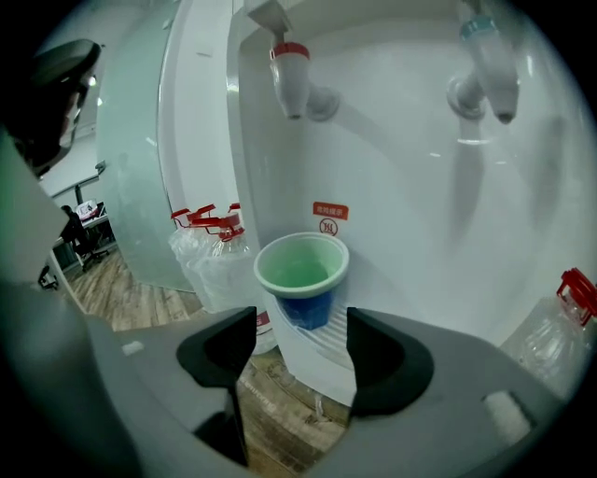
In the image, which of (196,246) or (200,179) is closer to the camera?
(196,246)

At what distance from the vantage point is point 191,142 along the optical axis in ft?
1.771

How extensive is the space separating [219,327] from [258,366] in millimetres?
793

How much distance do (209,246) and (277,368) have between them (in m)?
0.647

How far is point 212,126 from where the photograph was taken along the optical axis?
22.66 inches

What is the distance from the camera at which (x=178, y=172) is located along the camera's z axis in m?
0.547

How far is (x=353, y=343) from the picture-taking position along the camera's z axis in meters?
0.074

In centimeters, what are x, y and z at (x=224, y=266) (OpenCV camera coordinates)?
(-21.1, 8.3, 37.0)

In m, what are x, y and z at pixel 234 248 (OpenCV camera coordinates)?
(-0.176, 0.031, 0.369)

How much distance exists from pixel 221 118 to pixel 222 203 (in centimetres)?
47.4

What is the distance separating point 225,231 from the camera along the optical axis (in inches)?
14.97

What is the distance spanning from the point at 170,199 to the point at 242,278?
0.604m

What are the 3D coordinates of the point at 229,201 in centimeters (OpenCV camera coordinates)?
(-40.5, -21.2, 76.0)

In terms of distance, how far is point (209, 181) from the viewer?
2.206ft

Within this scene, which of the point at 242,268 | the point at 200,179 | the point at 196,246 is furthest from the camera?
the point at 200,179

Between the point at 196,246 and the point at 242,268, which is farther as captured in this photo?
the point at 196,246

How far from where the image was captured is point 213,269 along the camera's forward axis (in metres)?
0.379

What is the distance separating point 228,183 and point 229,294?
1.999ft

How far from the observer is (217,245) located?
39.7cm

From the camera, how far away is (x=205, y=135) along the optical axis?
1.890 feet

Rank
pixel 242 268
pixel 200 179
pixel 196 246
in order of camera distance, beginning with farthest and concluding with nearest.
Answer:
pixel 200 179
pixel 196 246
pixel 242 268

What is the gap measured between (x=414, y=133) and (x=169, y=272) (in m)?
1.312

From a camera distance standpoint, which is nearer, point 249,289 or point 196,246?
point 249,289
